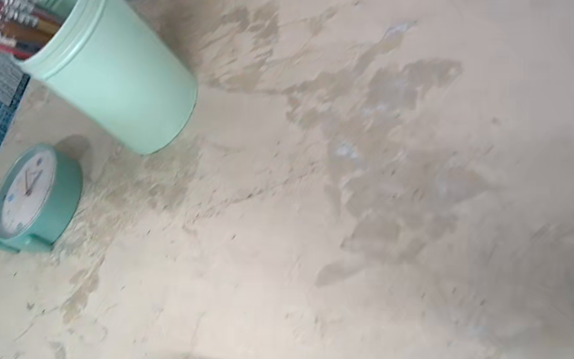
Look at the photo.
**Is the spot at (86, 6) more than 40 centimetres from where the picture was taken? (Y/N)**
N

**How far does the spot at (334, 331) lie from the point of view of this shot? No need to be exact. Spell it out.**
thirty centimetres

**Which of the spot at (452, 119) or the spot at (97, 285) is the shorter distance from the camera?**
the spot at (452, 119)

